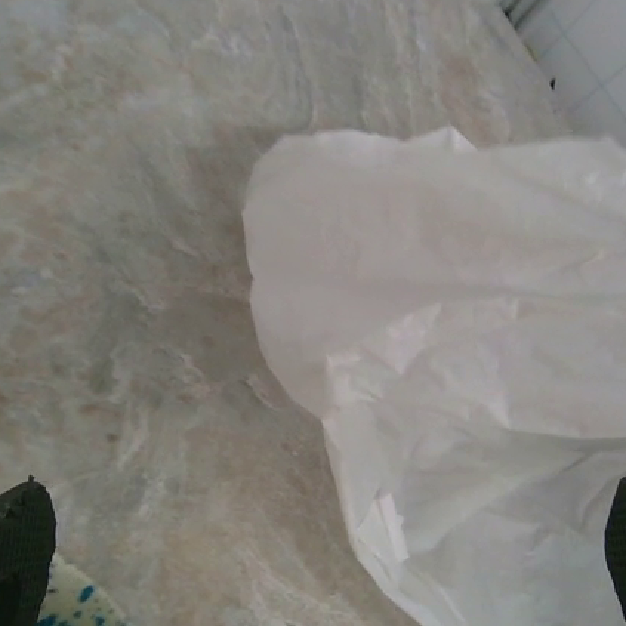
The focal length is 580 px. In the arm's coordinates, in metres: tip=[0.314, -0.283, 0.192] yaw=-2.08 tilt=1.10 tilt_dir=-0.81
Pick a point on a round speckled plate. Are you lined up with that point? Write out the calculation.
Round speckled plate: pixel (79, 613)
Going straight down, the gripper lands at: (114, 596)
Error right in the image ≈ -0.011 m
Error up in the image ≈ -0.006 m
Image right, in the arm's axes = (cos(yaw), sin(yaw)) = (cos(-2.08), sin(-2.08)) = (-0.487, -0.873)
Image up, in the arm's axes = (-sin(yaw), cos(yaw)) = (0.873, -0.487)
Move = error right · image right + error up · image up = -0.011 · (-0.487, -0.873) + (-0.006) · (0.873, -0.487) = (0.000, 0.013) m
New position = tip + move = (0.314, -0.283) + (0.000, 0.013) = (0.314, -0.270) m
Length of the move = √(0.000² + 0.013²) = 0.013 m
Lined up (within 0.02 m)? 0.013 < 0.02, so yes
